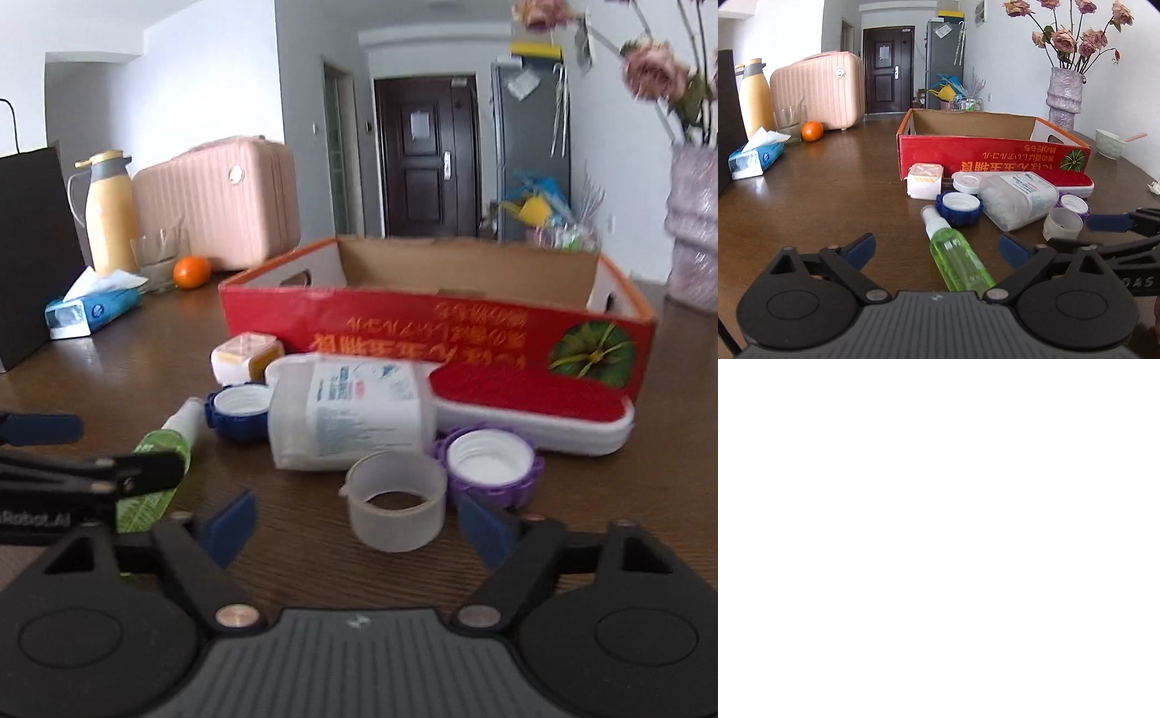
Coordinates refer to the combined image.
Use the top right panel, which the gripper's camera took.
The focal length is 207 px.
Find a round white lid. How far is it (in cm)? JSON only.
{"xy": [968, 184], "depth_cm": 25.2}
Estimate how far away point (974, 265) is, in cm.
14.0
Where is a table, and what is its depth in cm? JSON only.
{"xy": [828, 177], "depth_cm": 30.9}
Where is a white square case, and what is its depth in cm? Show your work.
Position in the image: (925, 181)
Endpoints: (904, 179), (941, 182)
Apparent size = sqrt((941 - 904)**2 + (182 - 179)**2) = 37 px
Physical size ~ 4.6 cm
Depth = focal length * physical size / apparent size = 207 * 4.6 / 37 = 25.7 cm
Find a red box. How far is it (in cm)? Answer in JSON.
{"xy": [994, 155], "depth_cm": 28.7}
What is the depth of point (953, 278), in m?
0.136
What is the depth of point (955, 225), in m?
0.222
